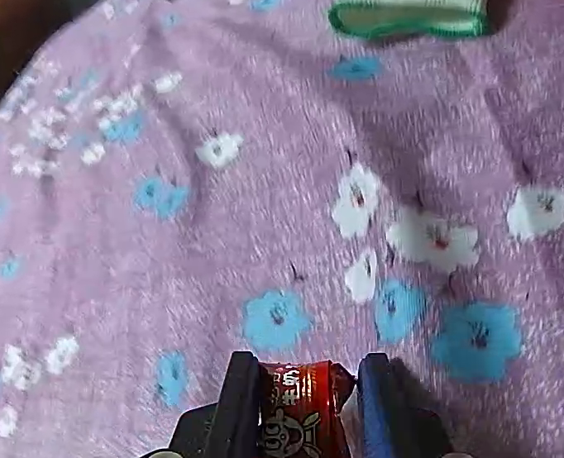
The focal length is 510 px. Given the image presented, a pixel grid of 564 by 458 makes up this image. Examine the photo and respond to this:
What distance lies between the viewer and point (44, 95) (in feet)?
1.834

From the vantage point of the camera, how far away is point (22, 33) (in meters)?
1.550

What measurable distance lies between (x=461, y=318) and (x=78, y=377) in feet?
0.561

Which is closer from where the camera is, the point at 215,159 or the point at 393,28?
the point at 393,28

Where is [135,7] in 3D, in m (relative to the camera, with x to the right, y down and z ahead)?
(-0.174, -0.259, 0.538)

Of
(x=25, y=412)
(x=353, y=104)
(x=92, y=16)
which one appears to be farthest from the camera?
(x=92, y=16)

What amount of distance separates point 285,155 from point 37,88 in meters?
0.546

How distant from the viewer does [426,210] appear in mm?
156

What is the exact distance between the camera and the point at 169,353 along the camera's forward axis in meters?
0.188

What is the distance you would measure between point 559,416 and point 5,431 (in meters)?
0.254

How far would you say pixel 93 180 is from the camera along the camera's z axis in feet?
1.013

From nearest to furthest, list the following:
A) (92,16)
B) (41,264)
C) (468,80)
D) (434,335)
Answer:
1. (434,335)
2. (468,80)
3. (41,264)
4. (92,16)

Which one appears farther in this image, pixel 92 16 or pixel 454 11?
pixel 92 16

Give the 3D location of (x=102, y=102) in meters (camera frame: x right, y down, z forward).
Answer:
(-0.146, -0.103, 0.387)

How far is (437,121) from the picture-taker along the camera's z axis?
0.174 metres

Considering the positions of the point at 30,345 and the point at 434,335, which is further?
the point at 30,345

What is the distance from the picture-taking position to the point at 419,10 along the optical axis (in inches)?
7.83

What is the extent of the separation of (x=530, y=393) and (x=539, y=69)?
0.118m

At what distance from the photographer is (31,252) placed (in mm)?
313

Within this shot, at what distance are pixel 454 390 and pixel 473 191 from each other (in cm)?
6.3

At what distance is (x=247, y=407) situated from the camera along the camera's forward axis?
10.0 cm

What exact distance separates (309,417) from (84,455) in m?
0.124

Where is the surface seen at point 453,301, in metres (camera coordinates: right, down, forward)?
(0.047, 0.020, 0.134)
